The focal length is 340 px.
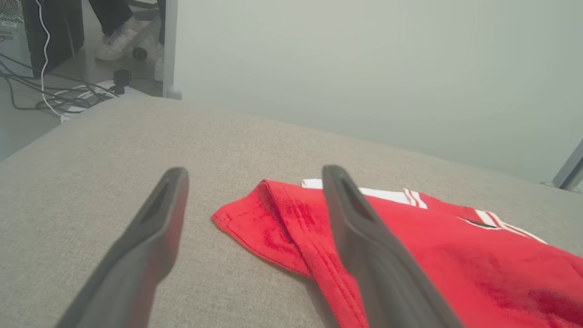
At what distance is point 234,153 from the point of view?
0.41 metres

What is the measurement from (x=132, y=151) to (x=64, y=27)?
1502mm

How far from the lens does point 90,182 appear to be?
1.064 ft

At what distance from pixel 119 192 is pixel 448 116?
2.438ft

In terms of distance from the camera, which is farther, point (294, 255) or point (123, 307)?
point (294, 255)

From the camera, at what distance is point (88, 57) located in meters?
1.63

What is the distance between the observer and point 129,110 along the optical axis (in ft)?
1.58

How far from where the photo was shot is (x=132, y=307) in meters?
0.06

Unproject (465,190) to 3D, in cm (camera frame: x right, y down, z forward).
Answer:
(22.1, 3.4, 45.3)

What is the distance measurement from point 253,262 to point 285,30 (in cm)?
60.9

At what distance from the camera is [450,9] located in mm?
699

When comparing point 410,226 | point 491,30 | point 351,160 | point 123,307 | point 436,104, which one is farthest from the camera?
point 436,104

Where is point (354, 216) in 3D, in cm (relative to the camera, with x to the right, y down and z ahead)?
(1.5, 1.3, 8.6)

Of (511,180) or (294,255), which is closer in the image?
(294,255)

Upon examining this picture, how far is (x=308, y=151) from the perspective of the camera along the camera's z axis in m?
0.46

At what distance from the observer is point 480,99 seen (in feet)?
2.59

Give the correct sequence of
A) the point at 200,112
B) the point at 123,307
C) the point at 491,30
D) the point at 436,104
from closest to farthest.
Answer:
1. the point at 123,307
2. the point at 200,112
3. the point at 491,30
4. the point at 436,104

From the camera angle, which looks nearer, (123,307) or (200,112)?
(123,307)

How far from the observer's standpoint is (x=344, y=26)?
2.419 feet

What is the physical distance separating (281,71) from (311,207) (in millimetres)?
564

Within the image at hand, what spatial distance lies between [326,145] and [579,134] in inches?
27.01

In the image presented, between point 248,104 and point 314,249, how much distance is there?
0.64 meters

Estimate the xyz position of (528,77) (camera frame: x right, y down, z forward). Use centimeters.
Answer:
(50.8, -18.5, 75.3)
